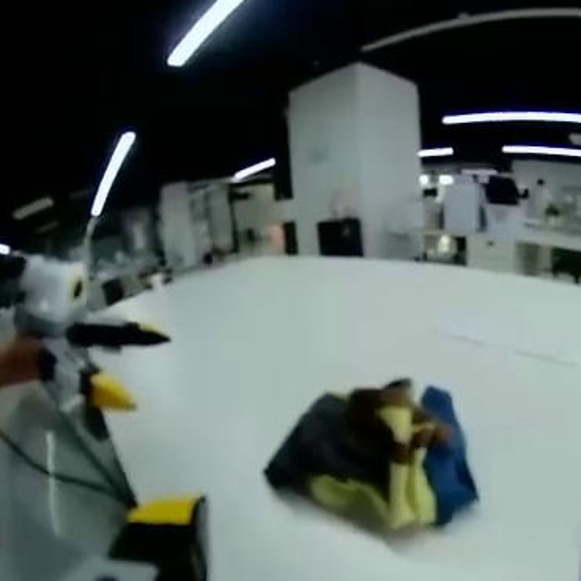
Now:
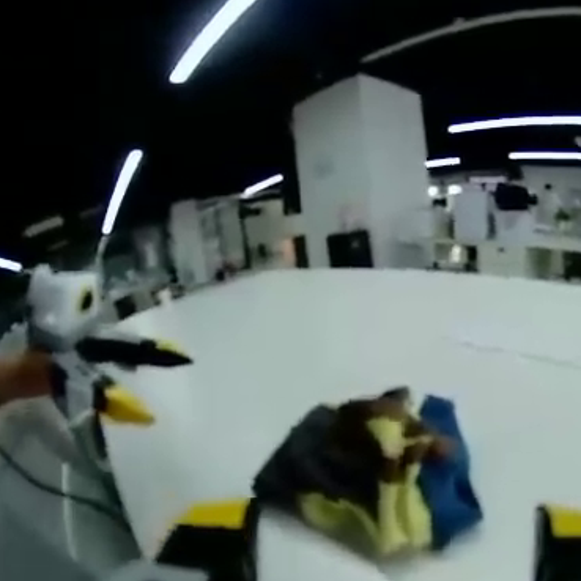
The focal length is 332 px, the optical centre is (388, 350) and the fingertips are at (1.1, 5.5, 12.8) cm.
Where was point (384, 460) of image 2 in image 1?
[396, 445]
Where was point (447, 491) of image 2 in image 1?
[448, 473]
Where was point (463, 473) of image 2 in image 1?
[461, 457]
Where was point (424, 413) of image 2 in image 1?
[425, 402]
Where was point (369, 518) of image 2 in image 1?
[379, 497]
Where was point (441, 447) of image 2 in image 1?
[442, 434]
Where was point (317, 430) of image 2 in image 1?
[327, 417]
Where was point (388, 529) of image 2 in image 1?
[398, 507]
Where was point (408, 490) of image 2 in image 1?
[415, 472]
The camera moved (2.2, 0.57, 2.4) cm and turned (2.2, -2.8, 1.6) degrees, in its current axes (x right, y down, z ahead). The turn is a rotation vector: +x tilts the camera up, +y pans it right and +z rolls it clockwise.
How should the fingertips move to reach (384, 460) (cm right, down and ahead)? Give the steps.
Match in image 1: (396, 445)
Lens distortion: small
With the camera's turn undone = (396, 445) rotated by (-2.2, 2.8, -1.6) degrees = (415, 459)
Disparity in x = 415 - 384 = 31 px
Pixels from centre = 415 - 388 = 27 px
Depth = (focal length * move right - pixels from centre * move ahead) / disparity = (332 * 2.2 - 27 * 2.4) / 31 = (730.4 - 64.8) / 31 = 665.6 / 31 = 21.5 cm
Right of the camera ~ -0.3 cm
Down from the camera ~ 7.4 cm
Offset = (right, down, depth) - fingertips = (-0.3, 7.4, 21.5) - (1.1, 5.5, 12.8) = (-1.4, 1.9, 8.7) cm
If I closed now, would that point be between the fingertips? no
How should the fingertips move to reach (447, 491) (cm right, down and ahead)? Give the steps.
Match in image 1: (448, 473)
Lens distortion: noticeable, but triangulation still works here
With the camera's turn undone = (448, 473) rotated by (-2.2, 2.8, -1.6) degrees = (470, 487)
Disparity in x = 470 - 447 = 23 px
Pixels from centre = 470 - 388 = 82 px
Depth = (focal length * move right - pixels from centre * move ahead) / disparity = (332 * 2.2 - 82 * 2.4) / 23 = (730.4 - 196.8) / 23 = 533.6 / 23 = 23.2 cm
Right of the camera ~ 4.4 cm
Down from the camera ~ 10.6 cm
Offset = (right, down, depth) - fingertips = (4.4, 10.6, 23.2) - (1.1, 5.5, 12.8) = (3.3, 5.1, 10.4) cm
If I closed now, would that point be between the fingertips? no
